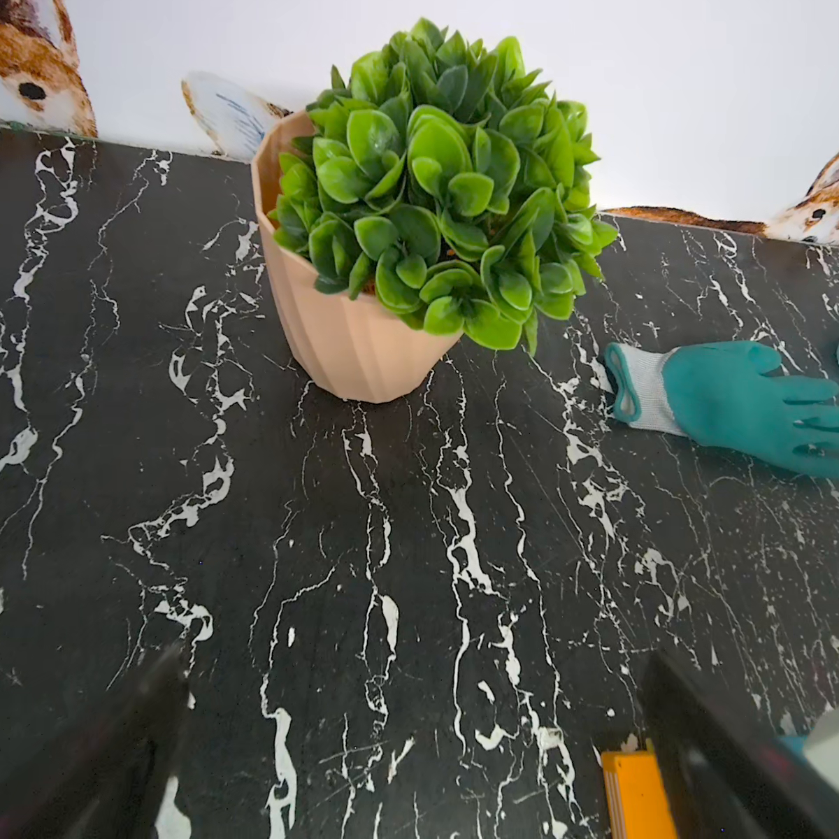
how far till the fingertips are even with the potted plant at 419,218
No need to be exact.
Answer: 12 centimetres
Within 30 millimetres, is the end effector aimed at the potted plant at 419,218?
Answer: No
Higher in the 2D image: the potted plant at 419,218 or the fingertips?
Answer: The potted plant at 419,218
